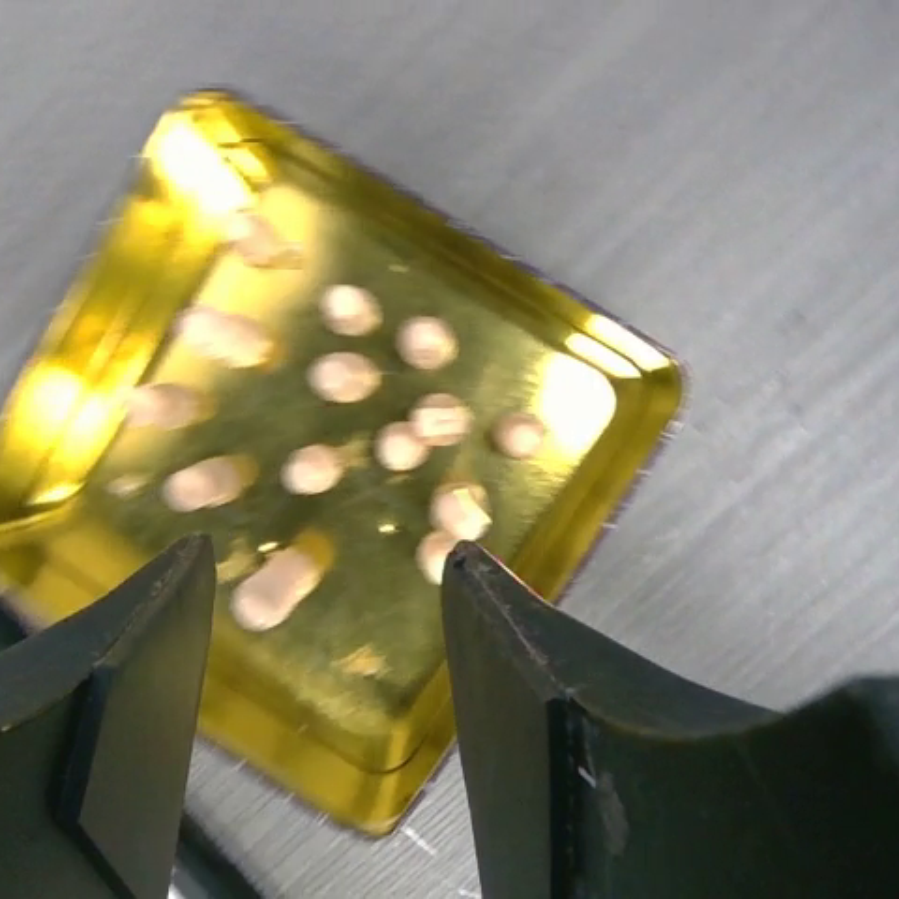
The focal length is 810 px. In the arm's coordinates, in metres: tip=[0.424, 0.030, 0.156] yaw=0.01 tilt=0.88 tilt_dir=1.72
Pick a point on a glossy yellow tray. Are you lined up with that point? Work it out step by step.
Glossy yellow tray: pixel (328, 712)
Spot straight below the gripper: (390, 507)
Gap right in the picture ≈ -0.023 m
Gap up in the picture ≈ -0.075 m
Picture right, in the arm's axes = (cos(yaw), sin(yaw)) = (cos(0.01), sin(0.01)) = (1.000, 0.010)
Picture up, in the arm's axes = (-sin(yaw), cos(yaw)) = (-0.010, 1.000)
Move = gap right × picture right + gap up × picture up = -0.023 × (1.000, 0.010) + (-0.075) × (-0.010, 1.000) = (-0.022, -0.075) m
Goal = tip + move = (0.424, 0.030) + (-0.022, -0.075) = (0.402, -0.045) m
Distance to move = √((-0.022)² + (-0.075)²) = 0.078 m
Lined up (within 0.02 m)? 0.078 ≥ 0.02, so no
